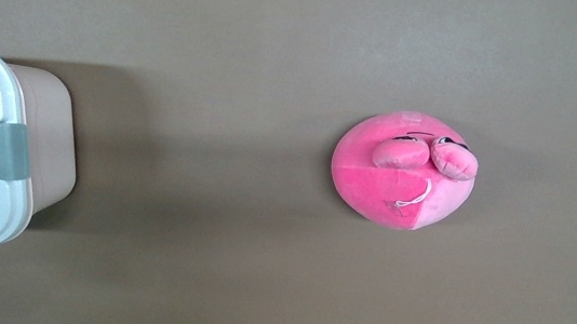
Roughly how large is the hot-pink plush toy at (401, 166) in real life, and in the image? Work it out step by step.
Actual span ≈ 16.1 cm
Edge pixels: (359, 124), (449, 214)
Apparent span = √((449 − 359)² + (214 − 124)²) = 127 px
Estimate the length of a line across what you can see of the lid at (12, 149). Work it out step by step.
Actual span ≈ 19.2 cm
Edge pixels: (12, 75), (12, 238)
Apparent span = 238 − 75 = 163 px
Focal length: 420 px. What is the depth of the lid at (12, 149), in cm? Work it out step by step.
Depth = focal length × actual span ÷ apparent span = 420 × 19.2 ÷ 163 = 49.5 cm
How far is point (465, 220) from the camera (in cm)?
64.1
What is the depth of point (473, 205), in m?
0.64
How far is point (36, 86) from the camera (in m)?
0.51
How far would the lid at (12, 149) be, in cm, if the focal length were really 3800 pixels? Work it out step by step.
Depth = focal length × actual span ÷ apparent span = 3800 × 19.2 ÷ 163 = 447.6 cm
